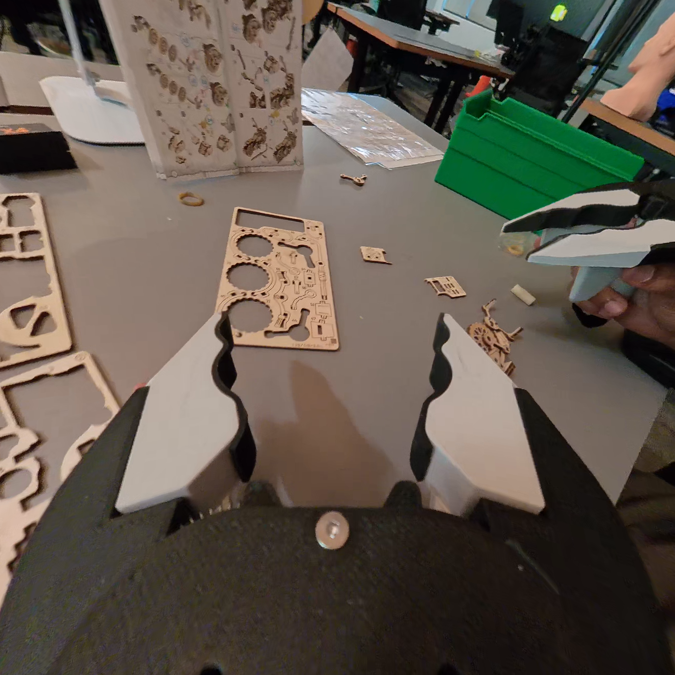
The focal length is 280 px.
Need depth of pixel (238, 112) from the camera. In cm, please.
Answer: Approximately 29.7 centimetres.
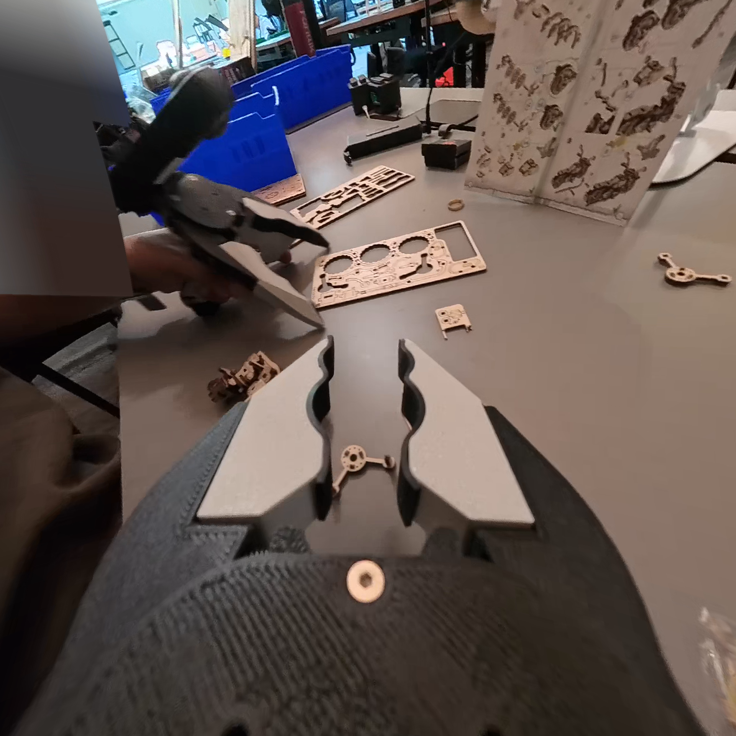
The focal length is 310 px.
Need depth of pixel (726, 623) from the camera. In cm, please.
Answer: Approximately 11.6 centimetres.
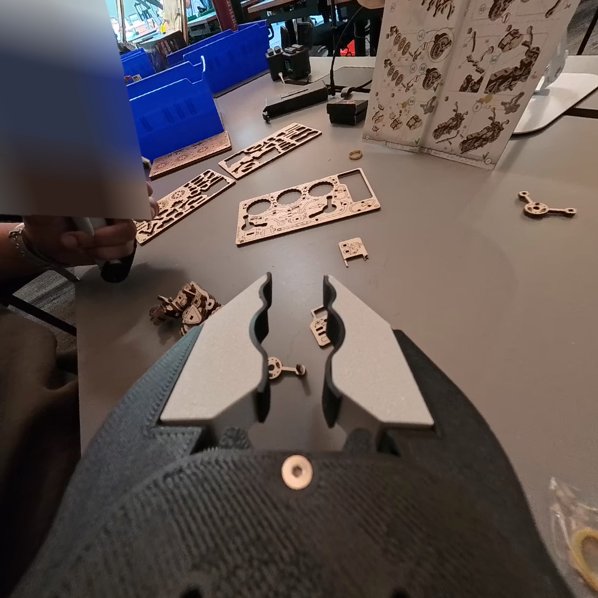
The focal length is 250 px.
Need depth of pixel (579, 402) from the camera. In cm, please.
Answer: Approximately 13.5 centimetres.
